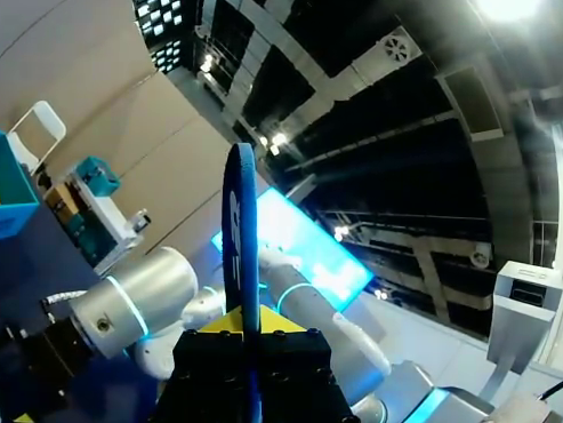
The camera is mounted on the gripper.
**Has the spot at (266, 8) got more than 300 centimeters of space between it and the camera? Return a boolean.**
True

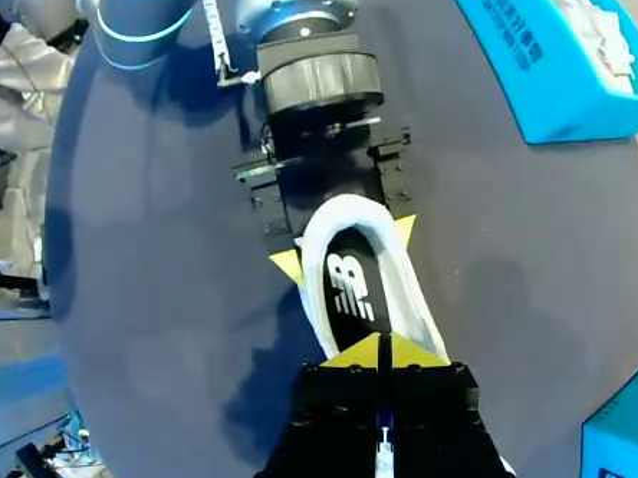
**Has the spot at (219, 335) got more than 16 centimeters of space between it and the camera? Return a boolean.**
True

